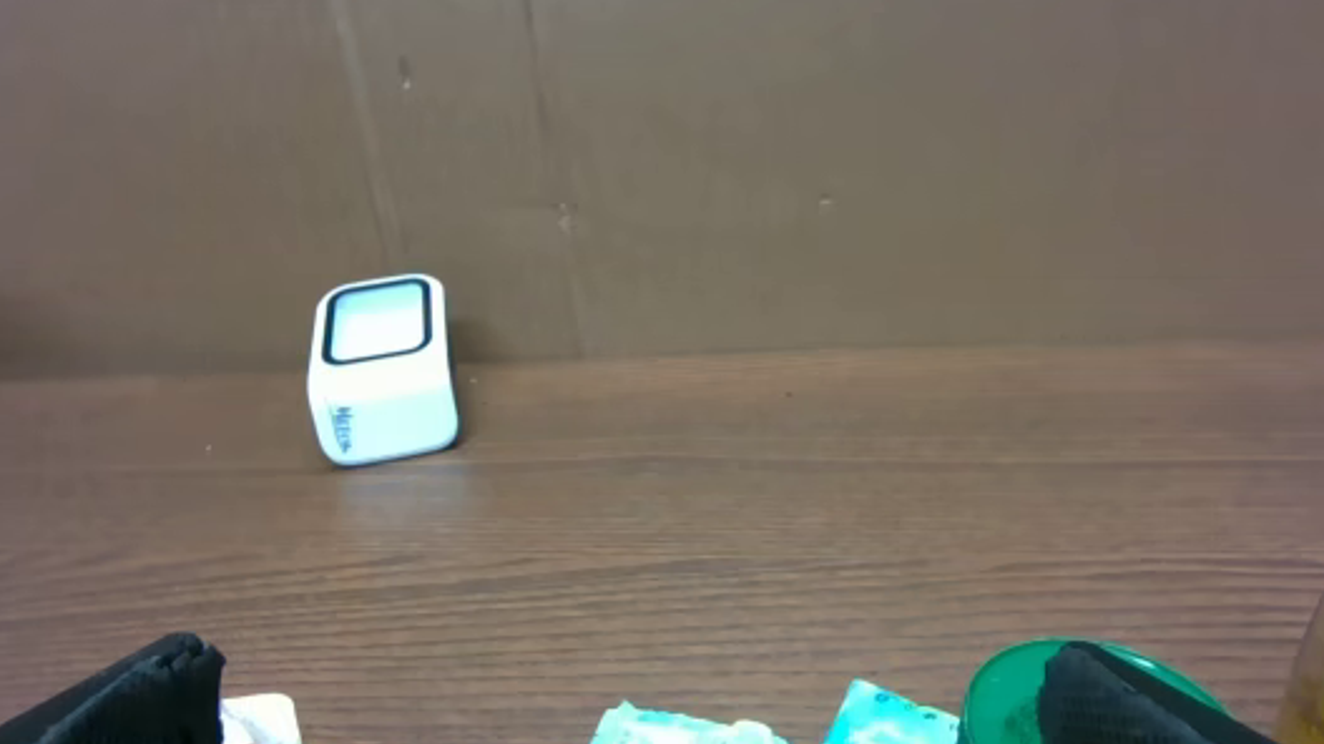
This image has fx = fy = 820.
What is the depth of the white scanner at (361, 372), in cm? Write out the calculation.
True size ~ 9.0 cm
Edge pixels: (307, 379), (450, 362)
Apparent size = sqrt((450 - 307)**2 + (379 - 362)**2) = 144 px
Distance from the camera = focal length * true size / apparent size = 820 * 9.0 / 144 = 51.2 cm
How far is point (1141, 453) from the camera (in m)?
0.448
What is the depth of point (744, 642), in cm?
35.2
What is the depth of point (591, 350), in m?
0.657
